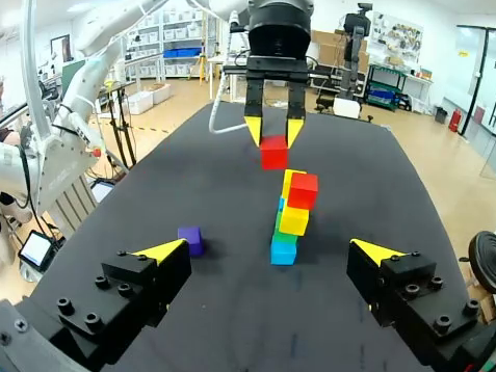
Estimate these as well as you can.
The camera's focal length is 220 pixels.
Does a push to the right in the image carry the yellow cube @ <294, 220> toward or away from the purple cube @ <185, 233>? away from
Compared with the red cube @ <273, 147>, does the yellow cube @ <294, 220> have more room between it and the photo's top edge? yes
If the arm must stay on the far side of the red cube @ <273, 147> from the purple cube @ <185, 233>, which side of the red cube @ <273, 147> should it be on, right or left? right
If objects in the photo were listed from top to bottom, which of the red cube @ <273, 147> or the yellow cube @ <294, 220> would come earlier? the red cube
